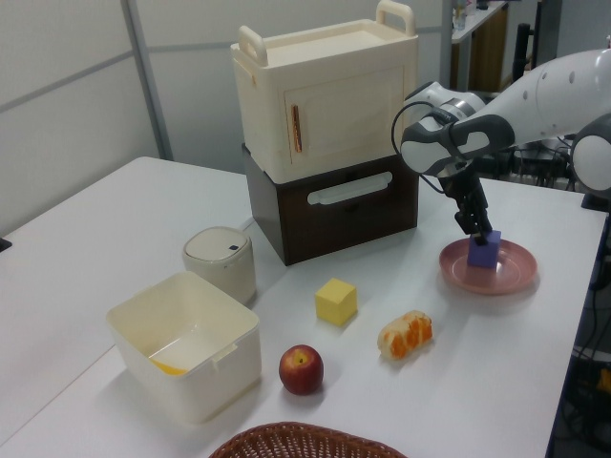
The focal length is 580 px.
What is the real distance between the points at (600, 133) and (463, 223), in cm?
51.7
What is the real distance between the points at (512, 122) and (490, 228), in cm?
44.5
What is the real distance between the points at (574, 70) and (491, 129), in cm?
14.8
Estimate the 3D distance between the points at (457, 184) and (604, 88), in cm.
45.5
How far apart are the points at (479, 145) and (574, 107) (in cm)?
16.9
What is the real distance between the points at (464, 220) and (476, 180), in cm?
8.6
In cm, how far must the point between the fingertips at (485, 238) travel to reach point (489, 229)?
2.5
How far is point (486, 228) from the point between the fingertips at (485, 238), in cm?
2.6
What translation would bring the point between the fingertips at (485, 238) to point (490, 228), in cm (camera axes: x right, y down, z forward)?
1.3, -2.1, 1.0
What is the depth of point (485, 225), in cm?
126.8
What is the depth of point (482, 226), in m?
1.27
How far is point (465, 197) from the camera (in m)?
1.19
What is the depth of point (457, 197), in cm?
118.9
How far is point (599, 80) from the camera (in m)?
0.73
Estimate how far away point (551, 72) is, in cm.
80.0
